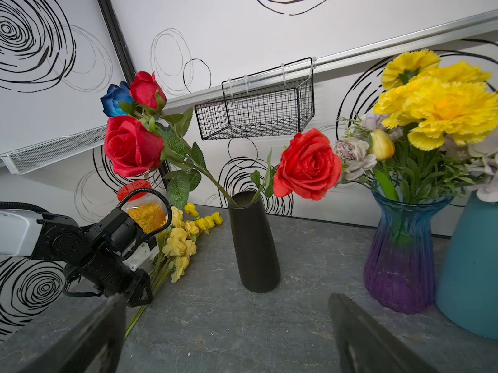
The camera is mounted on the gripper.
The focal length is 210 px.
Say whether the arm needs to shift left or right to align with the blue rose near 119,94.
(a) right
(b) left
(b)
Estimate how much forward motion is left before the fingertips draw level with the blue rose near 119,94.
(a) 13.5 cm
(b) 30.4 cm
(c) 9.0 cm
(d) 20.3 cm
(b)
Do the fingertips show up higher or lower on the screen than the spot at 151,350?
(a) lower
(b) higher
(b)
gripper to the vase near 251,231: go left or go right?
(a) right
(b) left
(a)
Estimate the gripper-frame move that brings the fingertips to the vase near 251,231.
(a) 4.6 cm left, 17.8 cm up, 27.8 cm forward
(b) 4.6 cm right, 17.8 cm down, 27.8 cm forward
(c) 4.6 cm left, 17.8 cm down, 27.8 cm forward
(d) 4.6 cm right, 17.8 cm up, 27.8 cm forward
(b)
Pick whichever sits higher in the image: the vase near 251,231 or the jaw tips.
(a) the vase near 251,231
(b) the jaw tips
(a)
